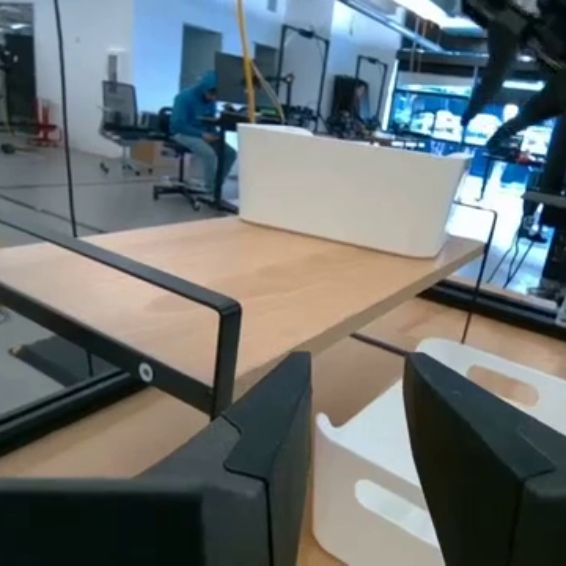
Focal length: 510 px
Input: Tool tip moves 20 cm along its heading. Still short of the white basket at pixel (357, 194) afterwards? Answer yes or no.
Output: yes
